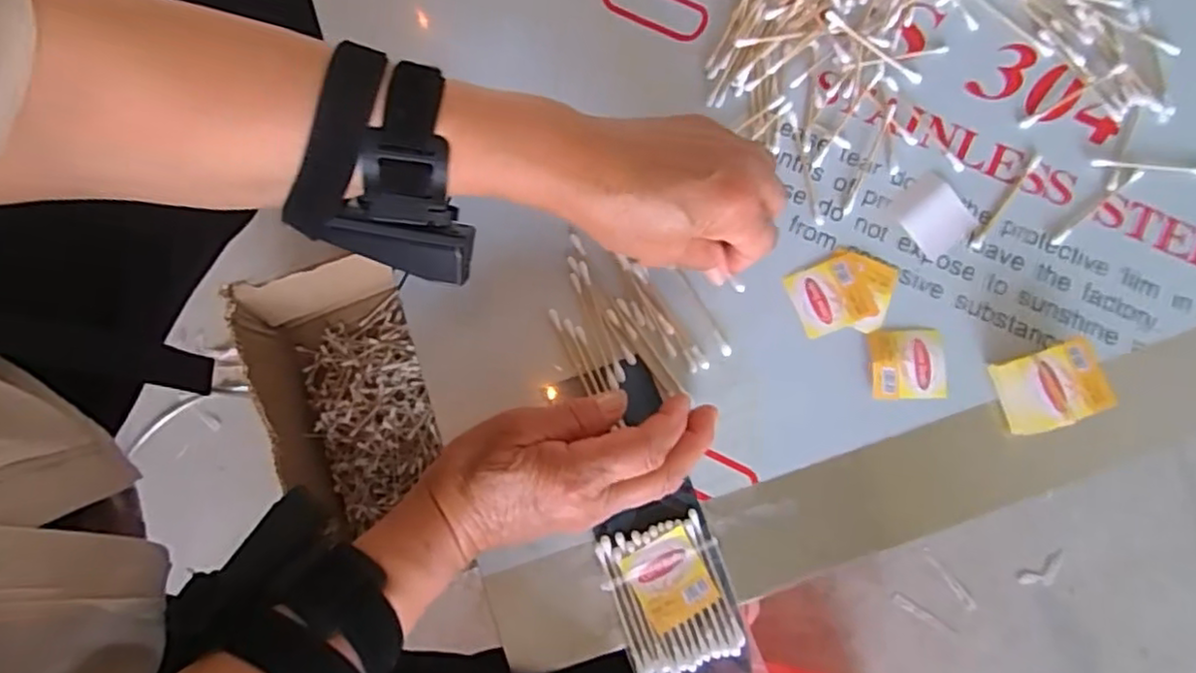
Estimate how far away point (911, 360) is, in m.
0.380
